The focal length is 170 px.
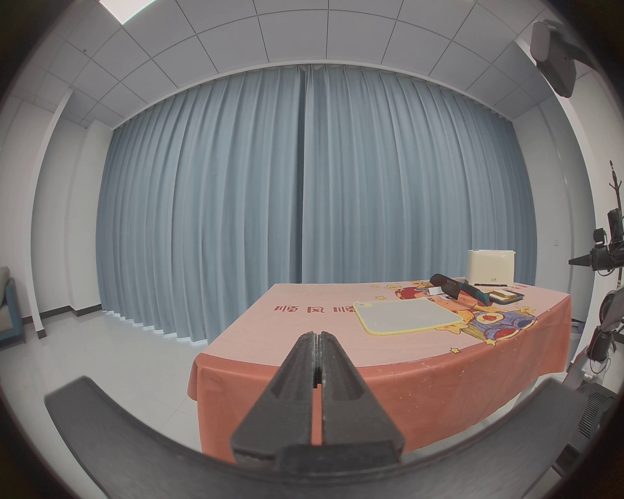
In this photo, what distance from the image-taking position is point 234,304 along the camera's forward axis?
4.381 feet

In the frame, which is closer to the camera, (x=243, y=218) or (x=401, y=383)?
(x=401, y=383)

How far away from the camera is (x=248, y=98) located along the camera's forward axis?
51.36 inches

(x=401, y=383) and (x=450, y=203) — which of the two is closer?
(x=401, y=383)

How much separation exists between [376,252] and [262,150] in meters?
1.272

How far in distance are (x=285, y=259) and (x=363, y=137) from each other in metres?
1.226

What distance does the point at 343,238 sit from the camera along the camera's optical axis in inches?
50.94

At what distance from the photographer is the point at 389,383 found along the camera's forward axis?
0.188m

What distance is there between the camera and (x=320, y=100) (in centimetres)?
125.8

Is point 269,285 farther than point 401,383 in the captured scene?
Yes

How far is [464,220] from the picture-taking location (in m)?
1.215

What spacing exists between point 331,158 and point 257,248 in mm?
932

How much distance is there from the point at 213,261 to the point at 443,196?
81.98 inches

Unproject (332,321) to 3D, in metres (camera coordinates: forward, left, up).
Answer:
(0.392, -0.054, -0.176)

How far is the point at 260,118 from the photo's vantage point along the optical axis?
4.281 ft

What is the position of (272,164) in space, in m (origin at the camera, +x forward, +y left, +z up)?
(1.275, 0.311, 0.689)

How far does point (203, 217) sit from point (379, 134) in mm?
1696

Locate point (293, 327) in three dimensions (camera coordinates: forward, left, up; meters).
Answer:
(0.357, 0.037, -0.177)

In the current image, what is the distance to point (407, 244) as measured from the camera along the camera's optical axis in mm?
1237

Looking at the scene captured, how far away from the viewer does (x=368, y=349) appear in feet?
0.862

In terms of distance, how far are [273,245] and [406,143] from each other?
145.5 cm
